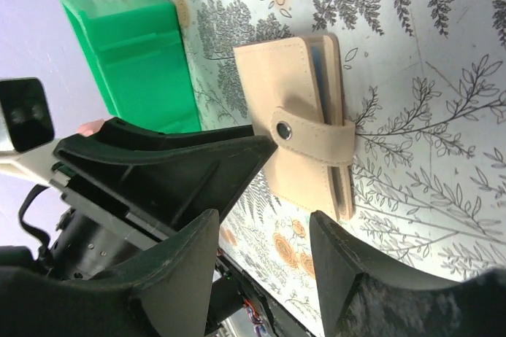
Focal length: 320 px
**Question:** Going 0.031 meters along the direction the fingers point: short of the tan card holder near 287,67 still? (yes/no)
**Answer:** yes

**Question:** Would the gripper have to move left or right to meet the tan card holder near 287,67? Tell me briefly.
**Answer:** From what I can see, right.

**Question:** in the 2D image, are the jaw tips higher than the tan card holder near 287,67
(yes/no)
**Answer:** No.

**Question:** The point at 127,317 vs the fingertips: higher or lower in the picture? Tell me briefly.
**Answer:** In the picture, the point at 127,317 appears lower than the fingertips.

